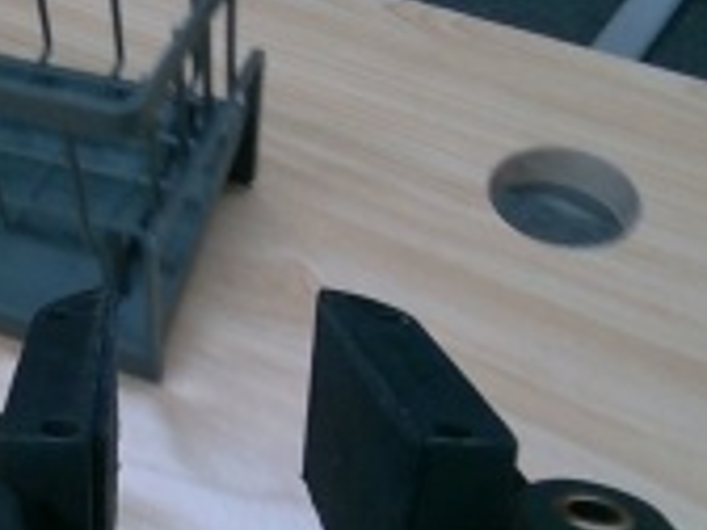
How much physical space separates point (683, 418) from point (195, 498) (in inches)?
5.57

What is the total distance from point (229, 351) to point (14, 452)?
21.8 centimetres

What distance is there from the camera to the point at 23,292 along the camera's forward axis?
0.273 metres

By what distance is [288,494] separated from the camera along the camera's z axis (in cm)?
25.5

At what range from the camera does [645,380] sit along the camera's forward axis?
11.57 inches

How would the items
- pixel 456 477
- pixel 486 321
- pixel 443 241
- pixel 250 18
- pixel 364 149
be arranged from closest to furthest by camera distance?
1. pixel 456 477
2. pixel 486 321
3. pixel 443 241
4. pixel 364 149
5. pixel 250 18

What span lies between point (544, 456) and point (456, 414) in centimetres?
20.2

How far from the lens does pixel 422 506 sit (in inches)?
3.01

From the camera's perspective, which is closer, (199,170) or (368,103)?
(199,170)

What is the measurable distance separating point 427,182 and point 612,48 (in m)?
1.153

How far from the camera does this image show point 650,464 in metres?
0.274

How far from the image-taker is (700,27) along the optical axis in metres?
1.521

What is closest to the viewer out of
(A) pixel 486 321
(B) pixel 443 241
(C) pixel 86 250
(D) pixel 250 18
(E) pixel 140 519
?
(E) pixel 140 519

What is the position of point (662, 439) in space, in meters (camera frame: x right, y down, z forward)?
(0.085, 0.050, 0.281)

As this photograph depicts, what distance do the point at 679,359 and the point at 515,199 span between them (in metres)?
0.084

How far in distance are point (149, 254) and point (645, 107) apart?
0.210 m

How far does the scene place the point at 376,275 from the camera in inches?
12.28

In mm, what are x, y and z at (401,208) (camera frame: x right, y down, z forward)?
(15, -19, 334)

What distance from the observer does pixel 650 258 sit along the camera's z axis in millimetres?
328

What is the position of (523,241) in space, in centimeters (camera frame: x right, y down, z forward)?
(5.4, -0.7, 32.9)

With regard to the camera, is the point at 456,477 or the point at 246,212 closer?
the point at 456,477

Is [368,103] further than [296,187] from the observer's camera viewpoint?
Yes

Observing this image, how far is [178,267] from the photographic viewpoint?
0.281 metres
